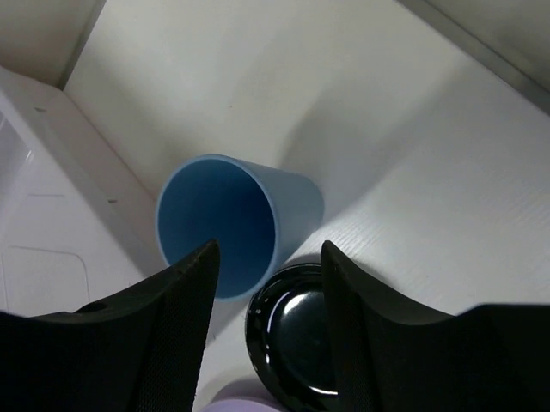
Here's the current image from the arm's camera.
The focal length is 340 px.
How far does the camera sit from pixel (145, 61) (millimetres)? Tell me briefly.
Measured from the camera, pixel (145, 61) is 363mm away.
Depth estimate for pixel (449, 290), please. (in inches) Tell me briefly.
From the viewpoint of this photo, pixel (449, 290) is 10.4in away.
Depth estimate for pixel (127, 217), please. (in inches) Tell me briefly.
In camera coordinates, pixel (127, 217) has a depth of 13.1in.
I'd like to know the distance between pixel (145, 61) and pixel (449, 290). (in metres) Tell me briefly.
The distance separating pixel (145, 61) and pixel (449, 290) is roughly 0.371m.
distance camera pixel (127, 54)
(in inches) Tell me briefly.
The z-distance from the camera to pixel (127, 54) is 14.6in.
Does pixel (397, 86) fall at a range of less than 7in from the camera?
No.
